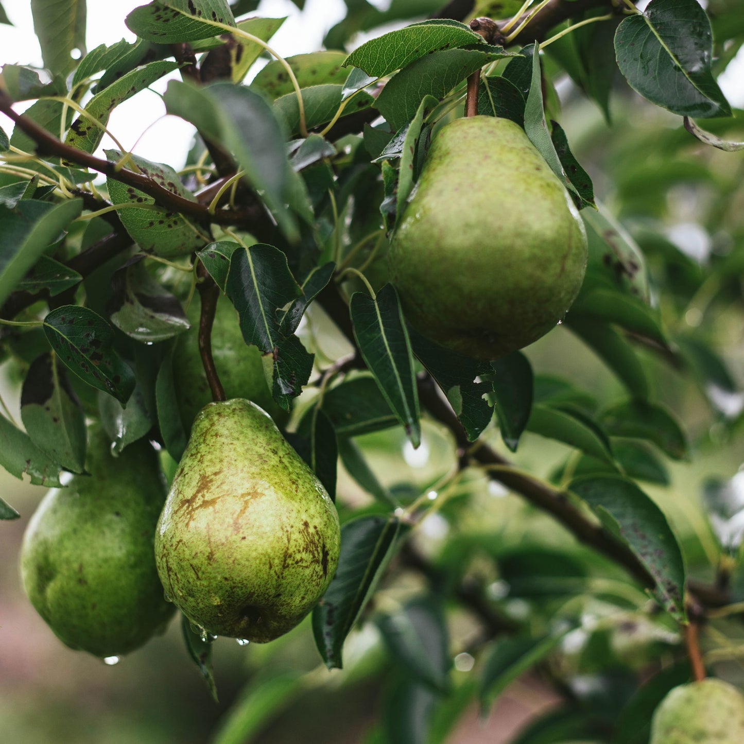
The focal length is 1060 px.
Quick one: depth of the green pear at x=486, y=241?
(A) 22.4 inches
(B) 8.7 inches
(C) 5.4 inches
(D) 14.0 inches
(D)
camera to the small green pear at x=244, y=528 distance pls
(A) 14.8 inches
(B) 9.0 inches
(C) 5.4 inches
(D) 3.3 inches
(A)
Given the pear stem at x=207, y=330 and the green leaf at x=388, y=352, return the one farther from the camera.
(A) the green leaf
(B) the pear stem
(B)
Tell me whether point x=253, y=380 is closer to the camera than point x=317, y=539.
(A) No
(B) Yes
(A)
